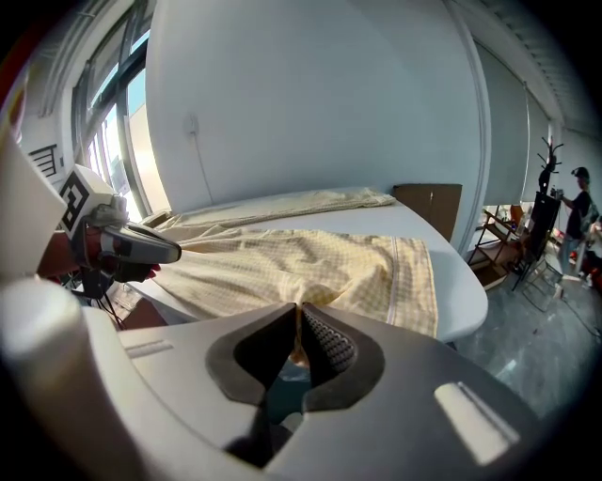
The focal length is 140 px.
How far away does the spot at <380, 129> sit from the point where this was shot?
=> About 22 in
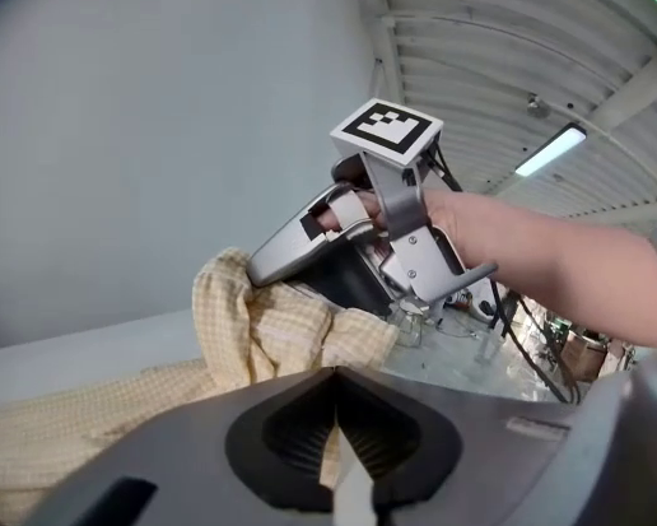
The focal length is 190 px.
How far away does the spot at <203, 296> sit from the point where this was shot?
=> About 5 in
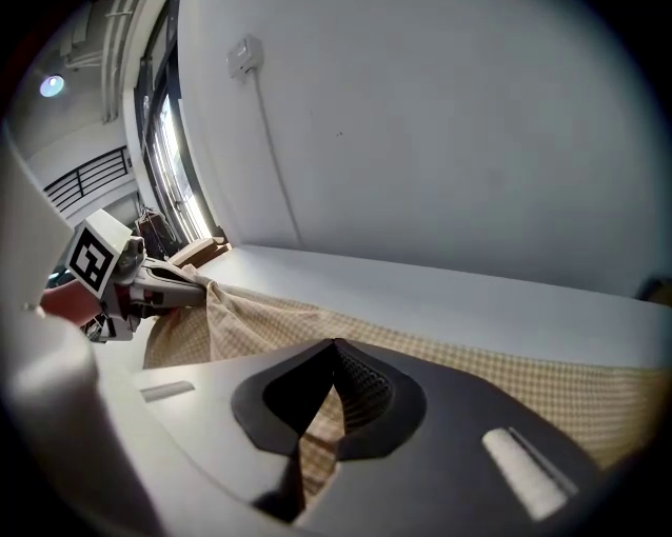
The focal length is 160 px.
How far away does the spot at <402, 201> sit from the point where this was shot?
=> About 9 in
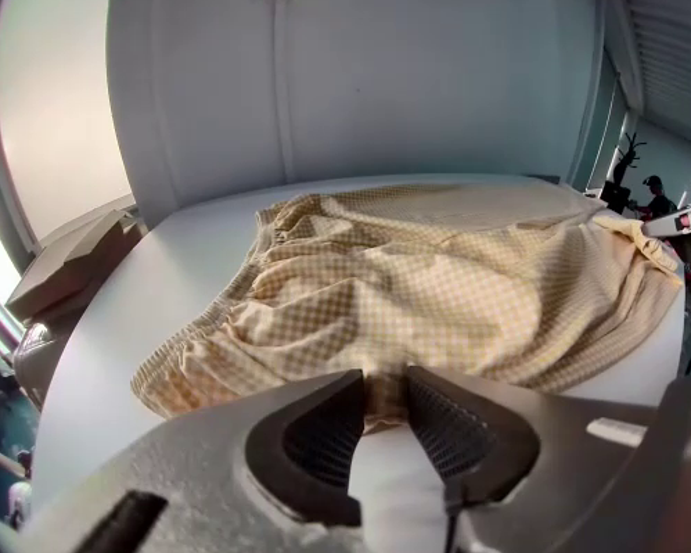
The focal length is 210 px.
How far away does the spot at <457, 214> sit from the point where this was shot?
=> About 11 in
